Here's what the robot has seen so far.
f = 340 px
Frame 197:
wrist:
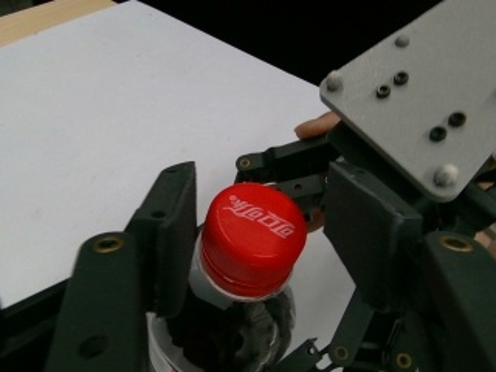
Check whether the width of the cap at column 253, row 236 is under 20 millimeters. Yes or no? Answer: No
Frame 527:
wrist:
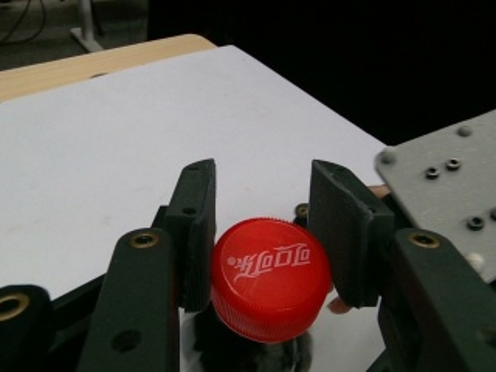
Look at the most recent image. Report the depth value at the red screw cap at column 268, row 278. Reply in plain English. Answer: Looks like 87 millimeters.
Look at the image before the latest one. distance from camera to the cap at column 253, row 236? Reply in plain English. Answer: Maybe 103 millimeters.
